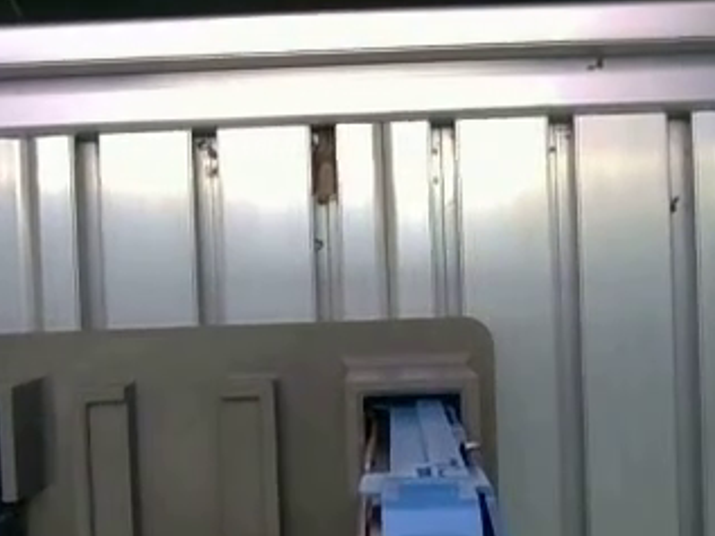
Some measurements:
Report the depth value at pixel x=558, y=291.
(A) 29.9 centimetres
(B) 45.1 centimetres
(A) 29.9 centimetres

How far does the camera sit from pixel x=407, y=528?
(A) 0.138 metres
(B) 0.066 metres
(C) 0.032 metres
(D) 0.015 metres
(A) 0.138 metres

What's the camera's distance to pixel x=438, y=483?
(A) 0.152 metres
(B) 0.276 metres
(A) 0.152 metres

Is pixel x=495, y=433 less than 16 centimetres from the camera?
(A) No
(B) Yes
(A) No

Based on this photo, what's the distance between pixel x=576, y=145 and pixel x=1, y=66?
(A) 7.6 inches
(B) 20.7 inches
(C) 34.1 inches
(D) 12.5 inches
(A) 7.6 inches

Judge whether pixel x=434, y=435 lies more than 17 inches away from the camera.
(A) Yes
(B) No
(B) No

